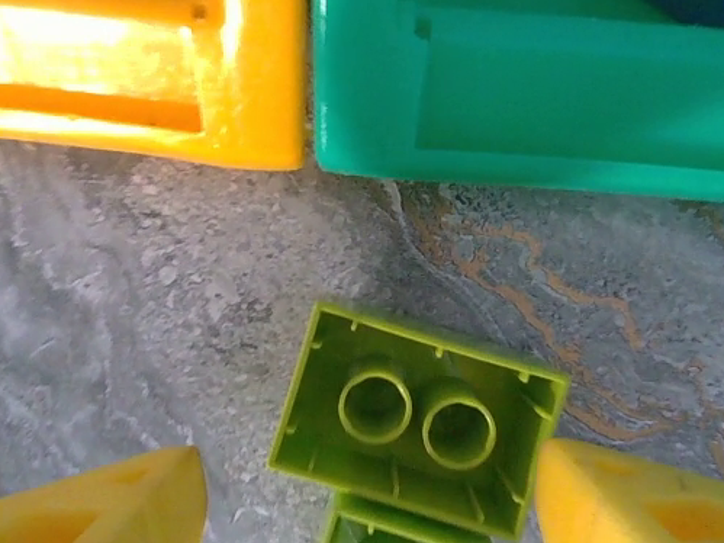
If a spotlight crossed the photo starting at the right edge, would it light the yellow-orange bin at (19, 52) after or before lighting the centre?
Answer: after
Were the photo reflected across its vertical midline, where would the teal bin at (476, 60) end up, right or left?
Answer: left
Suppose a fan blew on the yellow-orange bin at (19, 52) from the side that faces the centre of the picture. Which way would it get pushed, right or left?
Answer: left
